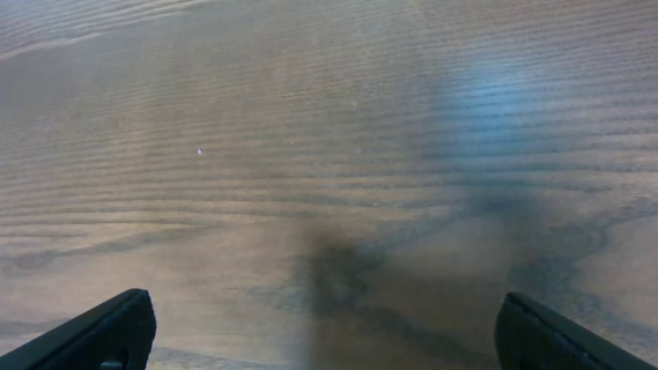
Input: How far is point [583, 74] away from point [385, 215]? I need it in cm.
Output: Somewhere around 11.7 centimeters.
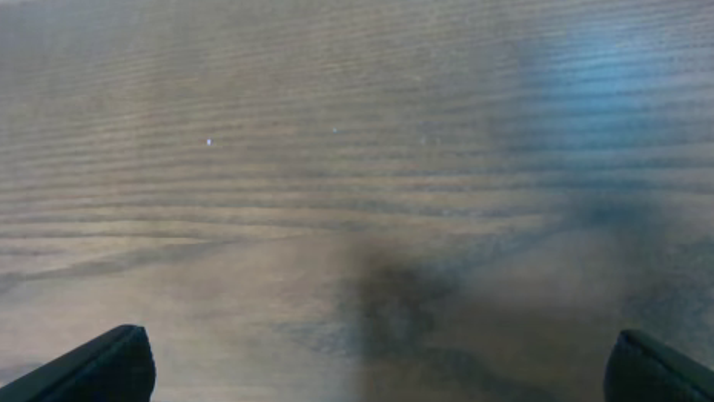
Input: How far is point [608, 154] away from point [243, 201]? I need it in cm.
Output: Somewhere around 14.3 centimeters.
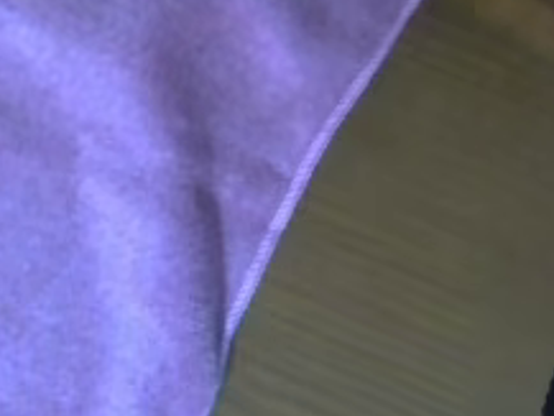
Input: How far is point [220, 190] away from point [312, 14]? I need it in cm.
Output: Somewhere around 6.7 centimeters.
